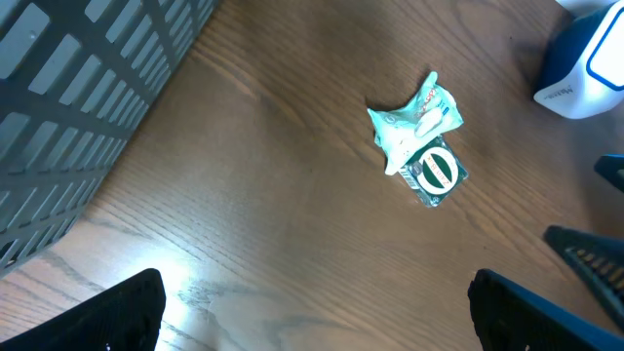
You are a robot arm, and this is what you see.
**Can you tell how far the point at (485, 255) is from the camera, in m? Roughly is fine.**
~0.42 m

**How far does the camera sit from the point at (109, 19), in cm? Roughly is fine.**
~16 cm

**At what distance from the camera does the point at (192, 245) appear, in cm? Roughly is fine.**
~33 cm

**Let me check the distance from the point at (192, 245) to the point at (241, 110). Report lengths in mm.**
~153 mm

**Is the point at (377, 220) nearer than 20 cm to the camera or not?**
no

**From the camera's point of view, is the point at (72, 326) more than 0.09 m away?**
no

